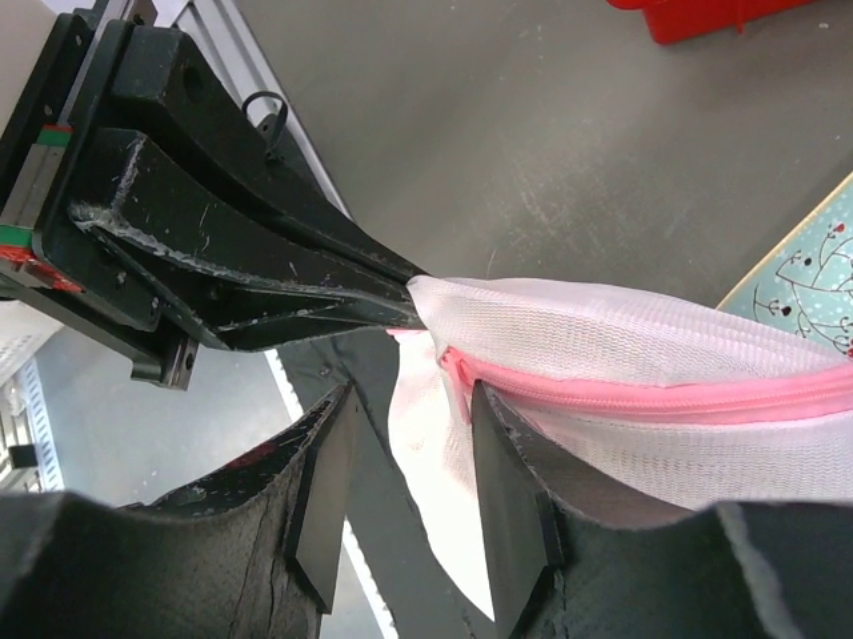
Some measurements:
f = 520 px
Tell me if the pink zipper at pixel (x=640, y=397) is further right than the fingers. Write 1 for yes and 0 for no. 1
